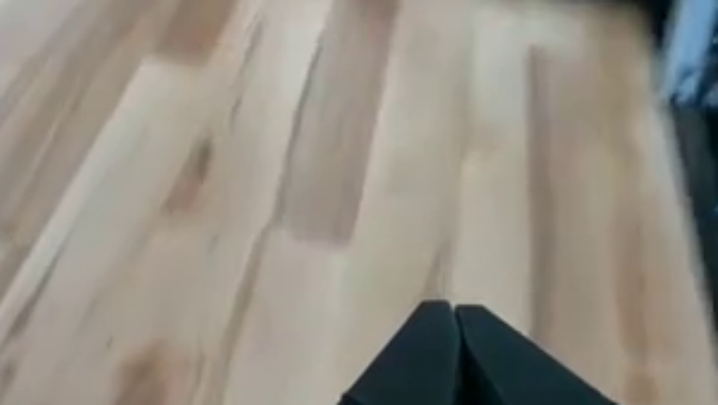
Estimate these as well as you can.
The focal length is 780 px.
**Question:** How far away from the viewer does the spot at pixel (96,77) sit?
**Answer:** Somewhere near 41.1 cm.

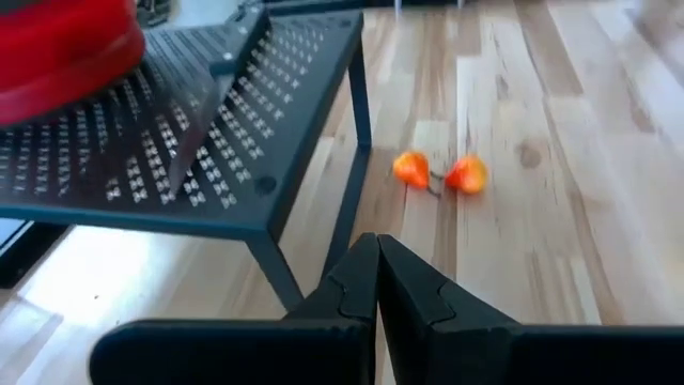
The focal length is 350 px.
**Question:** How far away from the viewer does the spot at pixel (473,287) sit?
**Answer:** Somewhere near 24.3 cm.

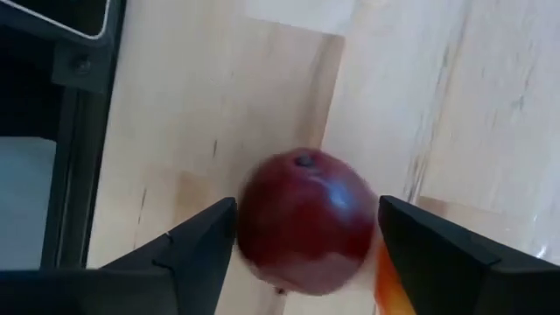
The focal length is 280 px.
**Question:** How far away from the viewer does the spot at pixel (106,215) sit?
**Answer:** Somewhere near 12.5 cm.

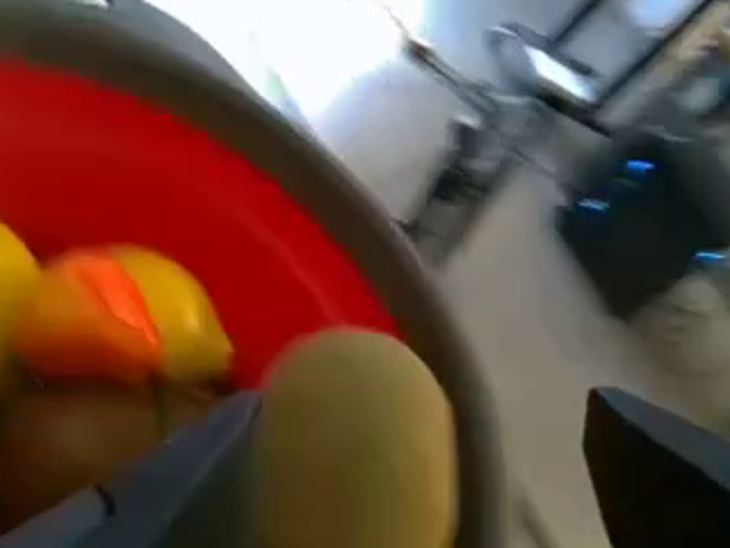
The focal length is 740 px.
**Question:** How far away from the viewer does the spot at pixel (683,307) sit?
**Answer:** Somewhere near 294.7 cm.

